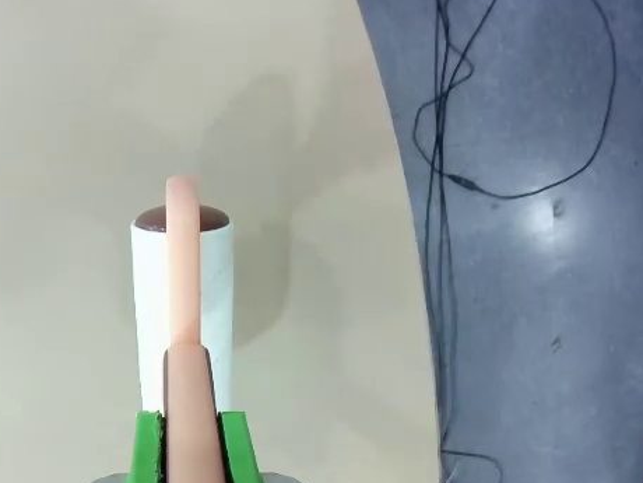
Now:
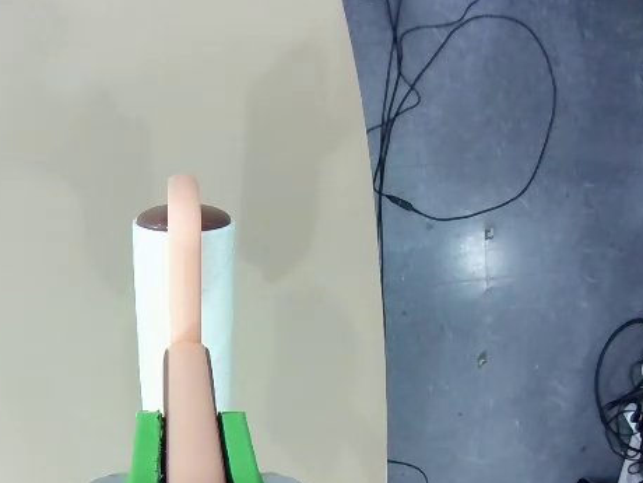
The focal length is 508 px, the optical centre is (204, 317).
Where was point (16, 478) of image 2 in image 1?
out of view
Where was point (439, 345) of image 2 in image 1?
[511, 331]
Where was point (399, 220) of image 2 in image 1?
[463, 201]
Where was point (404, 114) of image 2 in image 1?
[458, 86]
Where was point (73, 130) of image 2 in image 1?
[57, 191]
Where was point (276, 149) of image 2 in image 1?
[291, 198]
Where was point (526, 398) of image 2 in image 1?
[602, 382]
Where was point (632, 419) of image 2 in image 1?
out of view
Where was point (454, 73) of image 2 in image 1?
[507, 38]
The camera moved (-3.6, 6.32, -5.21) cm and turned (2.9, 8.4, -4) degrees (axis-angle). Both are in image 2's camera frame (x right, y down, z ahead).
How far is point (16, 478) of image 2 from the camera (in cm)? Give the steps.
Same point in image 1: out of view, so can't triangulate
Estimated depth ≈ 46.6 cm
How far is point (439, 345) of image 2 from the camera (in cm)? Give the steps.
Same point in image 1: (511, 331)
Lens distortion: too large to triangulate
Estimated depth ≈ 117.1 cm
